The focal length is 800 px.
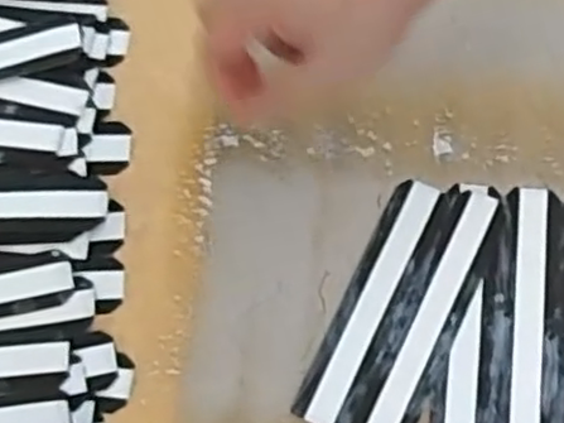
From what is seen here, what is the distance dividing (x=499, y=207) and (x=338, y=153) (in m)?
0.093

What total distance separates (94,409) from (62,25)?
216mm

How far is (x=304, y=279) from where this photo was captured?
0.428 m

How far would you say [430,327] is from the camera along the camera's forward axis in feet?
1.332

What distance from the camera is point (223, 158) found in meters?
0.455

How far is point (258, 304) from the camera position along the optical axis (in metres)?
0.426

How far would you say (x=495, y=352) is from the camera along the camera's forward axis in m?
0.398

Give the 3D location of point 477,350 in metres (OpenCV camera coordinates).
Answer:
(0.100, 0.071, 0.398)

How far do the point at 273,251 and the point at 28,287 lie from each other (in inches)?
5.02

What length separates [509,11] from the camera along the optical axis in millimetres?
454

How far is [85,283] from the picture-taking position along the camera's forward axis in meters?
0.440

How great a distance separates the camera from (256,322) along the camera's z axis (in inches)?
16.66

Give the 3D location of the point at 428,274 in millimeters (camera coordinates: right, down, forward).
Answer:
(77, 33, 416)

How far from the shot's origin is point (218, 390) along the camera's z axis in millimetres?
412

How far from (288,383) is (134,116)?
17.5 centimetres

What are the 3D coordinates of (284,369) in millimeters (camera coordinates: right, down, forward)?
(2, 82, 412)

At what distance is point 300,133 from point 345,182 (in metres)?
0.037

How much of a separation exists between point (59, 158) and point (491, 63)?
24.3 cm
